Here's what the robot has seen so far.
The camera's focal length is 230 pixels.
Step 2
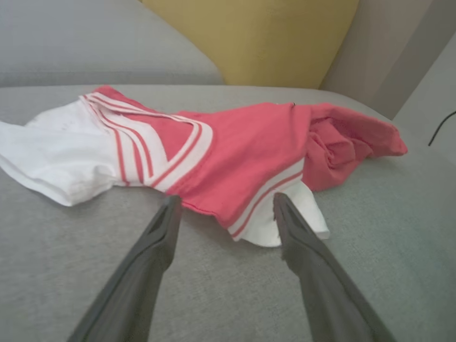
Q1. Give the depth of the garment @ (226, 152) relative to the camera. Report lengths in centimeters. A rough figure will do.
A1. 19 centimeters

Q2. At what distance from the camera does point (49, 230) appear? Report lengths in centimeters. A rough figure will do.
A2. 15 centimeters

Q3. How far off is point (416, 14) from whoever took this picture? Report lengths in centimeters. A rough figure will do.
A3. 56 centimeters

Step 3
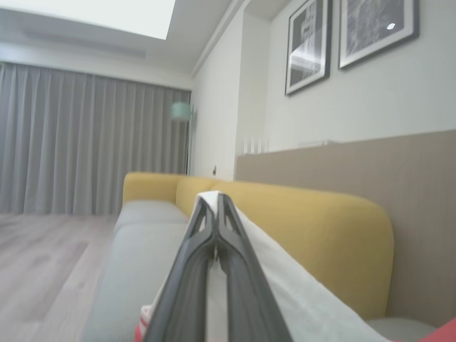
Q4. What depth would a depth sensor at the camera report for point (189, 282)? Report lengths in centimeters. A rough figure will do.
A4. 6 centimeters

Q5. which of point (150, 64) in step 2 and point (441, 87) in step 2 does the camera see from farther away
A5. point (441, 87) in step 2

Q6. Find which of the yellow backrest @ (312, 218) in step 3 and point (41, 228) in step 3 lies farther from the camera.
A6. point (41, 228) in step 3

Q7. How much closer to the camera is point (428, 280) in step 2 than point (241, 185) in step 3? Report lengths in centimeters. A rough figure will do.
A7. 111 centimeters

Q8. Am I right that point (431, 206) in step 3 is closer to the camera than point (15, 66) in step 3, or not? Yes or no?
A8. yes

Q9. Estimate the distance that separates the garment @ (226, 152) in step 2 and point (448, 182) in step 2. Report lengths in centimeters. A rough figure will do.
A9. 41 centimeters

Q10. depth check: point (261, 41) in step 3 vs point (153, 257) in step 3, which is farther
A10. point (261, 41) in step 3

